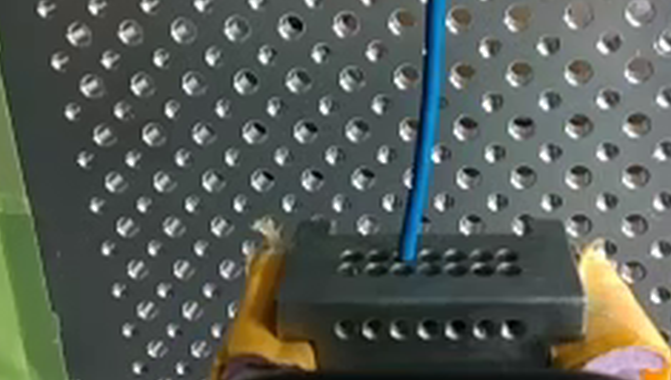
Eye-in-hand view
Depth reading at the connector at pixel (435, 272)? Estimated at 121 mm.
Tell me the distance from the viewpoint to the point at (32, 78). The point at (32, 78) sits about 337 mm away.
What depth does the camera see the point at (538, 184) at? Around 312 mm.
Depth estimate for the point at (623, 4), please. It's about 276 mm away.
